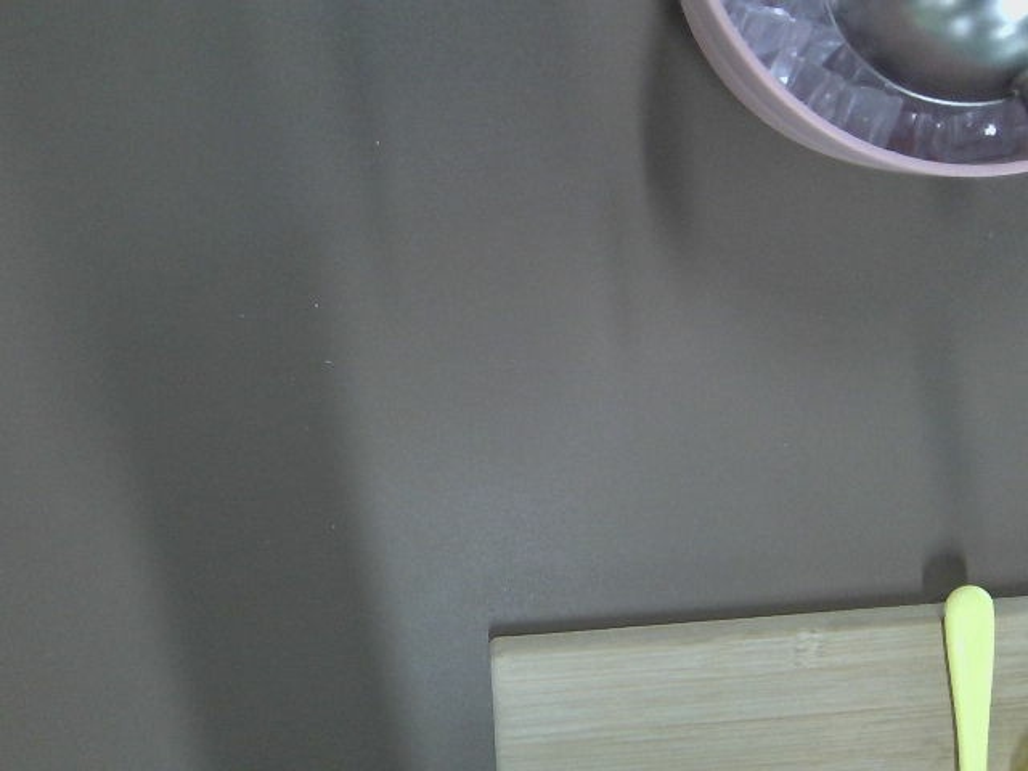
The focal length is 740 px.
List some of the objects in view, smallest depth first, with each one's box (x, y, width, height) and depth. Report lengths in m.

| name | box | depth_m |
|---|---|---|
| metal ladle | [827, 0, 201, 104] | 0.234 |
| yellow-green plastic spoon | [944, 586, 50, 185] | 0.339 |
| wooden cutting board | [492, 598, 536, 173] | 0.345 |

